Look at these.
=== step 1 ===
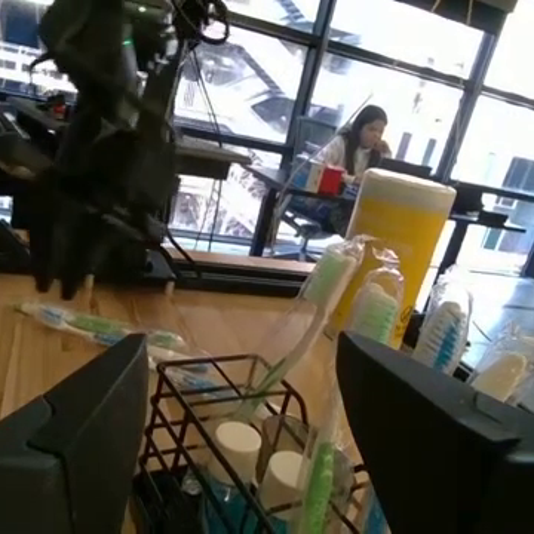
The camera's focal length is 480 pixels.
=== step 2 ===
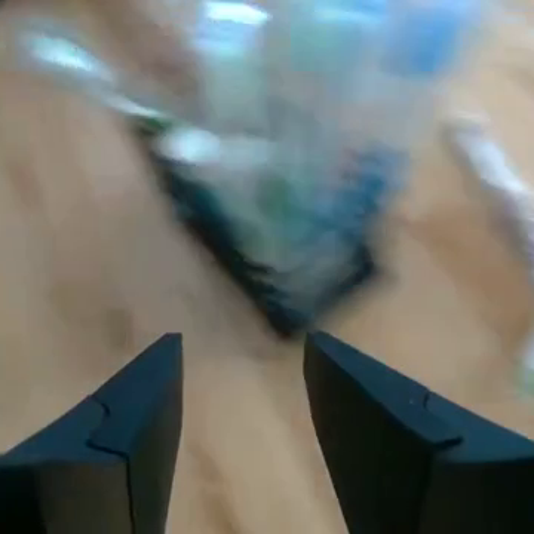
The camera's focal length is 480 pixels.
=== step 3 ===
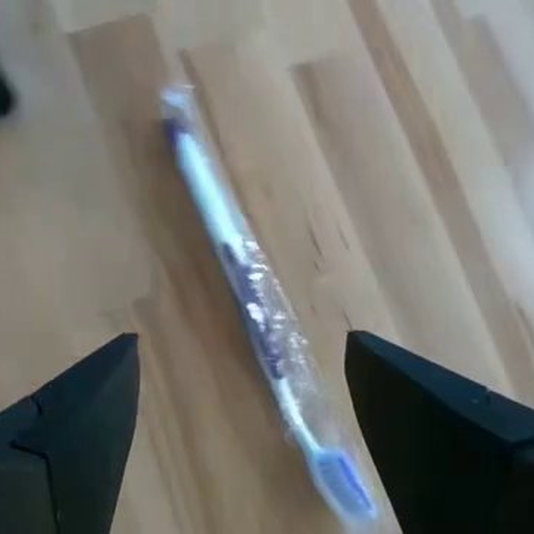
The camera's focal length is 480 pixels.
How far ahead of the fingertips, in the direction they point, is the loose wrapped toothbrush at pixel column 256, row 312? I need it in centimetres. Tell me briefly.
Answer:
8.9 centimeters more.
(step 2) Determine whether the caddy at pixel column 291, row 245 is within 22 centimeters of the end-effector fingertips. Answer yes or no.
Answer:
yes
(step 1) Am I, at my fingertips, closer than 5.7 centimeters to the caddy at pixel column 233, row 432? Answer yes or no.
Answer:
no
